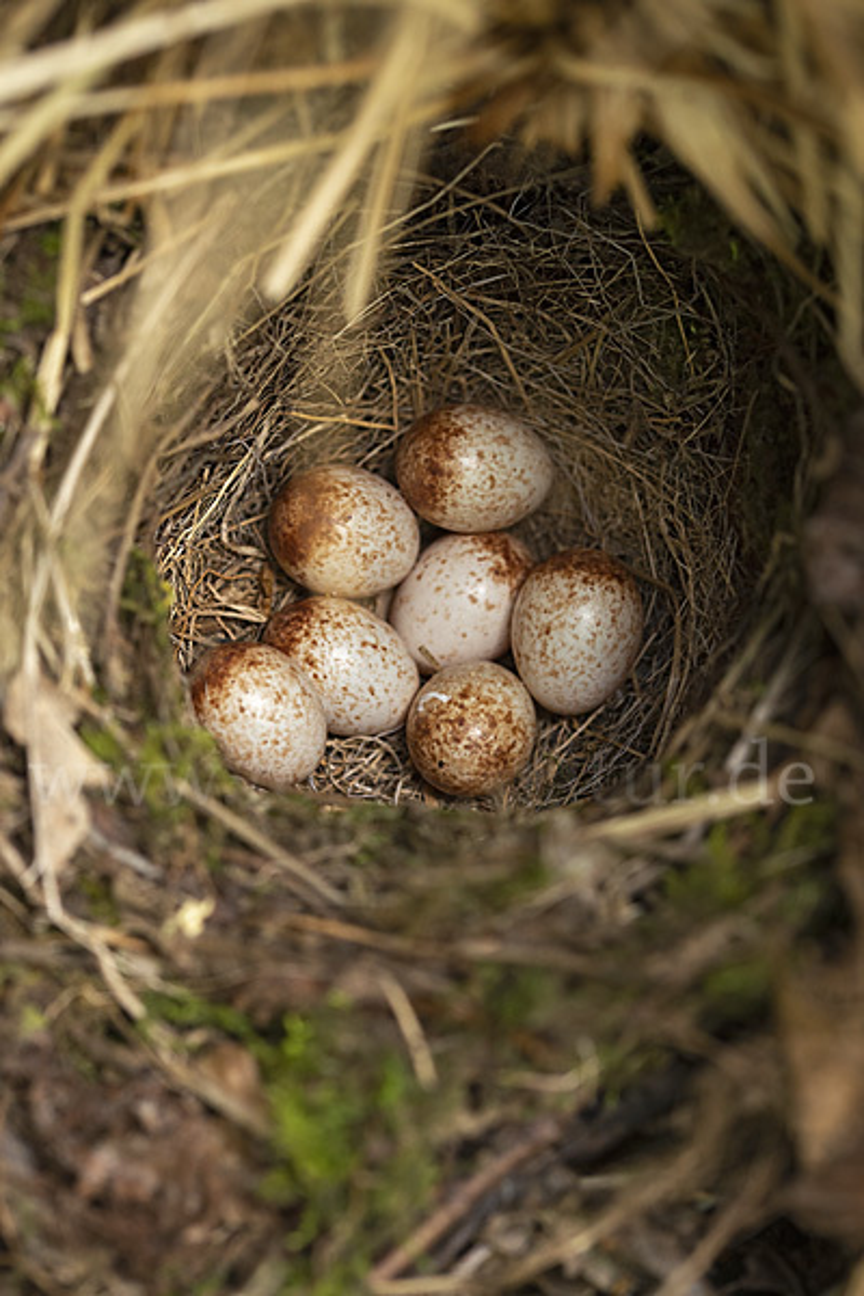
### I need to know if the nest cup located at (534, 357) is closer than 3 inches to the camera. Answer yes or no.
no

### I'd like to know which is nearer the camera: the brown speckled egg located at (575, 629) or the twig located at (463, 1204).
twig

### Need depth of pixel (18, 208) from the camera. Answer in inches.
5.0

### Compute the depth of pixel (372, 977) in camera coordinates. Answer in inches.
4.8

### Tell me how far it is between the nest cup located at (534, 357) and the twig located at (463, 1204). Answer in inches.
3.5

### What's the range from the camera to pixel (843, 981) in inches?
4.5

